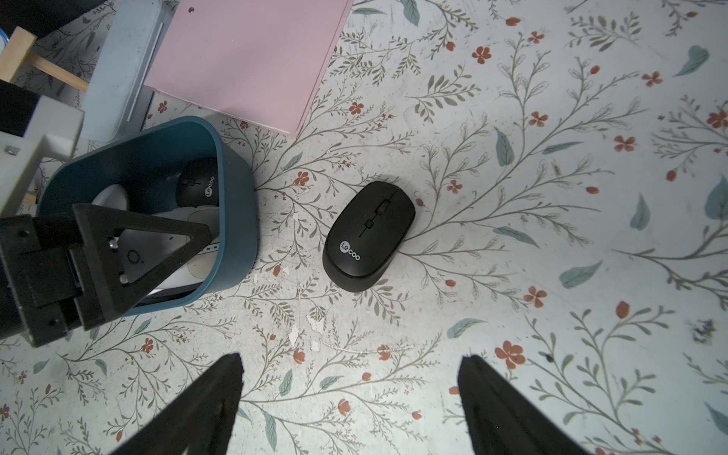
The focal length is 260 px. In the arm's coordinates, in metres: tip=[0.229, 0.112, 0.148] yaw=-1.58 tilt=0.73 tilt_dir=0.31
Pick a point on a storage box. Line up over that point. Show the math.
Storage box: at (232, 220)
Going straight down, the gripper lands at: (397, 319)
Gap right in the picture: about -0.133 m
Gap up in the picture: about 0.078 m
Picture right, in the arm's axes = (cos(yaw), sin(yaw)) = (cos(-1.58), sin(-1.58)) = (-0.009, -1.000)
Picture up, in the arm's axes = (-sin(yaw), cos(yaw)) = (1.000, -0.009)
Move = gap right * picture right + gap up * picture up = -0.133 * (-0.009, -1.000) + 0.078 * (1.000, -0.009) = (0.079, 0.132) m
Target = tip + move = (0.229, 0.112) + (0.079, 0.132) = (0.308, 0.244) m
Distance to move = sqrt(0.079^2 + 0.132^2) = 0.154 m
Lined up before the move (within 0.02 m)? 0.154 >= 0.02, so no
